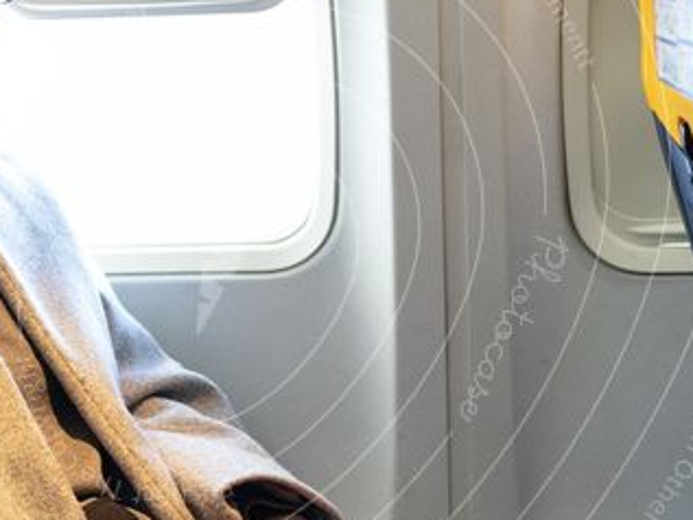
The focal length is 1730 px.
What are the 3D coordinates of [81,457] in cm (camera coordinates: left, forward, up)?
(26, 166, -19)

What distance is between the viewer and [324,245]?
2312mm

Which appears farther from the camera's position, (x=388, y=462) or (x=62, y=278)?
(x=388, y=462)

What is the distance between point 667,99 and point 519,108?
64 centimetres

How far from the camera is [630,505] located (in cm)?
238

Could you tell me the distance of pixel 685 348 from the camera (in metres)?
2.31

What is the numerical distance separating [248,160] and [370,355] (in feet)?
1.04

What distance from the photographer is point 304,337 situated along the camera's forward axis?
7.64ft

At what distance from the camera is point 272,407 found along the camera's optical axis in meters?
2.36

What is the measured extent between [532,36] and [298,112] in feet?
1.09

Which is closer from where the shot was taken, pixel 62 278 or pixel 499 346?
pixel 62 278

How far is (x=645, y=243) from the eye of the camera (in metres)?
2.27

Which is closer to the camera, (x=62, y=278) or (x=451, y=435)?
(x=62, y=278)

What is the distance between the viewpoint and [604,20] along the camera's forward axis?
223 cm

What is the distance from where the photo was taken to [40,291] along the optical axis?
70.1 inches

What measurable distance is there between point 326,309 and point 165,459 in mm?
628

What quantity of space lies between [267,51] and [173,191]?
235mm

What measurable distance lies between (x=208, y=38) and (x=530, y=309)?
1.84ft

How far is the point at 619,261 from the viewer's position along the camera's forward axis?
89.4 inches

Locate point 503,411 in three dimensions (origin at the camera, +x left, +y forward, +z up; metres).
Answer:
(-0.21, 2.30, -0.20)

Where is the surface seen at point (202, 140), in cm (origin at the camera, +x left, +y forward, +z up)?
(20, 237, 16)
